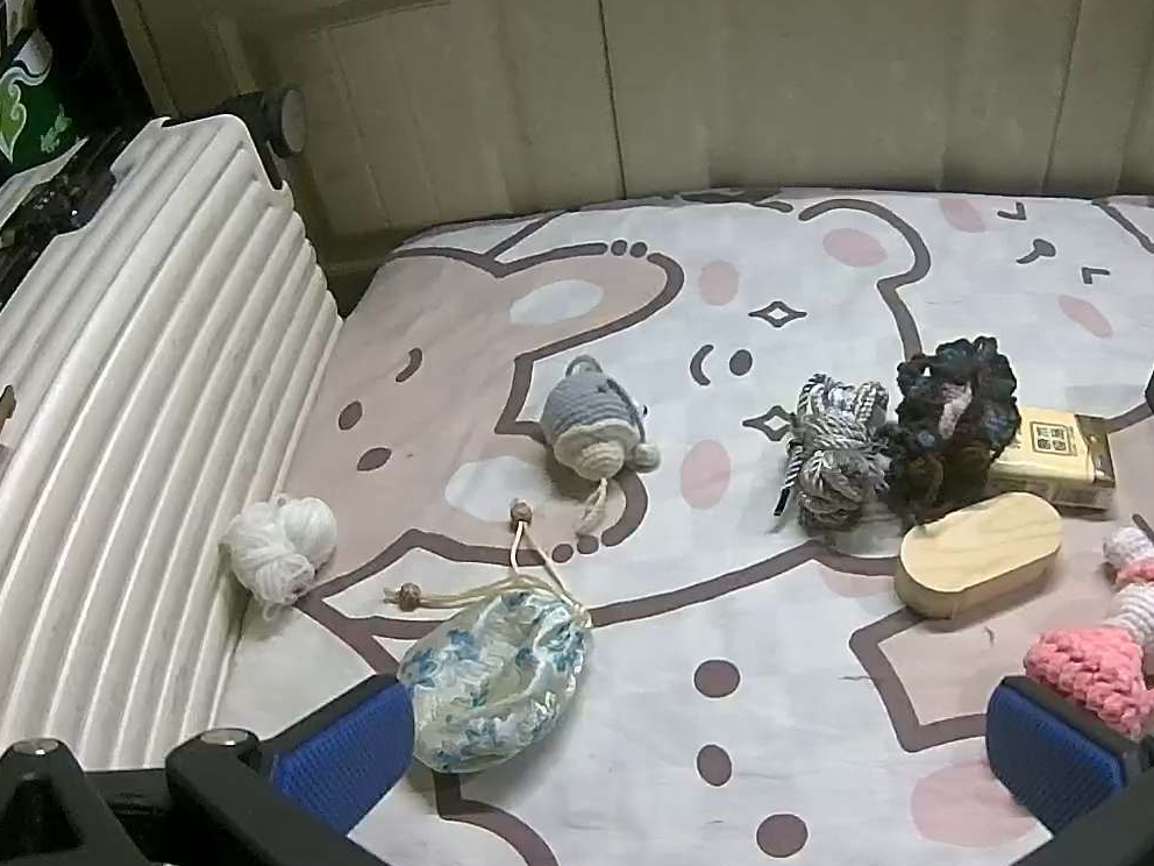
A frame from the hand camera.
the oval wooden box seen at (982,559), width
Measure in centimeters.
4.9 cm
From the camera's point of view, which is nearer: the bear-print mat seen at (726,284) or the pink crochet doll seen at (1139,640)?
The pink crochet doll
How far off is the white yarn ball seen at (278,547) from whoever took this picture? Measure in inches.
17.0 in
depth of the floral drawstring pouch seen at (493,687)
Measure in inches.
14.5 in
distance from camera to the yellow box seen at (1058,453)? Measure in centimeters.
44.5 cm
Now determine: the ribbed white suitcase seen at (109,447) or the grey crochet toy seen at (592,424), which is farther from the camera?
The grey crochet toy
